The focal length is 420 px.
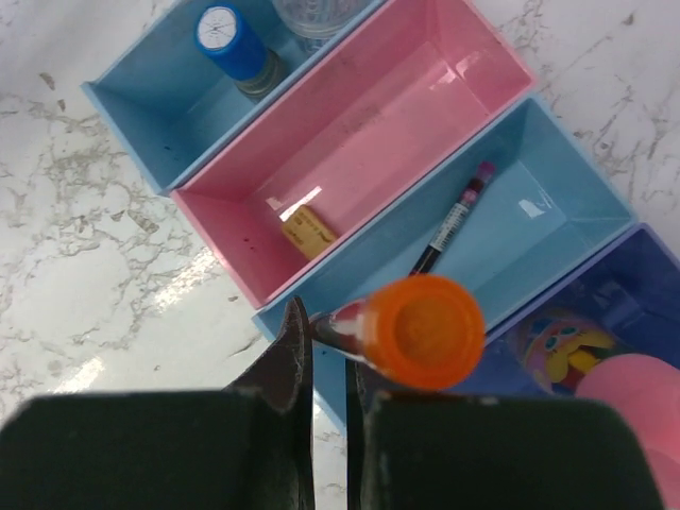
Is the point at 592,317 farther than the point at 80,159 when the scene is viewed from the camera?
No

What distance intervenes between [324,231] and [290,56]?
116 mm

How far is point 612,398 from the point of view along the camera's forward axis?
14.0 centimetres

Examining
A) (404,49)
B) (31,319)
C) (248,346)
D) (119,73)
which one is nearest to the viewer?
(119,73)

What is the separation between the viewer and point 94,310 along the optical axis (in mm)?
304

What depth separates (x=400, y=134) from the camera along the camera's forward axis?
259 millimetres

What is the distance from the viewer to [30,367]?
1.036 ft

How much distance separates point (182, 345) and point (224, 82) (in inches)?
7.24

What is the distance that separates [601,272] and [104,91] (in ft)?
0.980

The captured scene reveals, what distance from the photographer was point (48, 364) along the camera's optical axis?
313 mm

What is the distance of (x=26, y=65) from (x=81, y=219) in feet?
0.396

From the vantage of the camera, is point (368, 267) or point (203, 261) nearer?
point (368, 267)

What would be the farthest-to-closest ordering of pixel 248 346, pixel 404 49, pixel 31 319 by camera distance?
1. pixel 31 319
2. pixel 248 346
3. pixel 404 49

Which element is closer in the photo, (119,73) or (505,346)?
(119,73)

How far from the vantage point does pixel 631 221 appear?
17.7cm

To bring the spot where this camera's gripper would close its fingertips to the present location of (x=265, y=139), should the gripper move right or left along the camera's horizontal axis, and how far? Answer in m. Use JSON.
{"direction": "left", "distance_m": 0.037}

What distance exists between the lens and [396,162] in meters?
0.260

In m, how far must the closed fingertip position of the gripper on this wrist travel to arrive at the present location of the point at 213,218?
0.107

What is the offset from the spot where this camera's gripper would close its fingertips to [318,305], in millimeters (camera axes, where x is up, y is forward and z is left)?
(-12, 124, 11)

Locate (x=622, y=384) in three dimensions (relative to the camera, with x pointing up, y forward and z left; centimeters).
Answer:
(-4.4, 14.1, -9.7)

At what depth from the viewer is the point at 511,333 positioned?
23.8 centimetres

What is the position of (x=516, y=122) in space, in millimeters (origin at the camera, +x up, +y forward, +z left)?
(66, 206, -89)

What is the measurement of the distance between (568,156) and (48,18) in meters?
0.357

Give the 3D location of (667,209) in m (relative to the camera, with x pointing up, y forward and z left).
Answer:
(0.027, 0.241, -0.193)

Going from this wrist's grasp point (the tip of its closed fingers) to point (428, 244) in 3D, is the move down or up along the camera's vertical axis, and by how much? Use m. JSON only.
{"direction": "up", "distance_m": 0.027}

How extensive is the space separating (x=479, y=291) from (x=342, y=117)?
0.138 metres

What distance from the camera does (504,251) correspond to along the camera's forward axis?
9.93 inches
